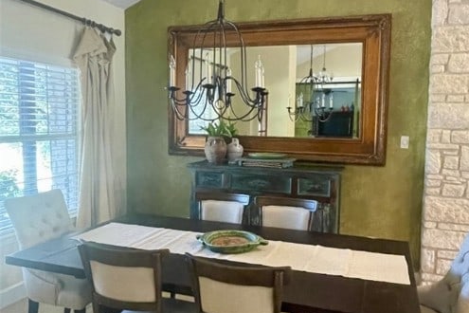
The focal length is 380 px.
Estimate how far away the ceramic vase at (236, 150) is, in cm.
368.4
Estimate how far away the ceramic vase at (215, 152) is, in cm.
364.3
